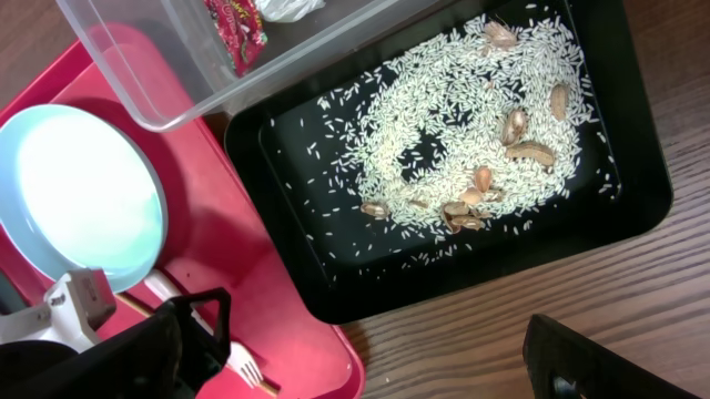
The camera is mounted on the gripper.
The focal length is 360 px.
* **the pale blue-green bowl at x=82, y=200 offset from the fingertips along pointing direction:** 0.244 metres.
* **the pale blue-green bowl lateral position vs fingertips:** Left 0.266 metres.
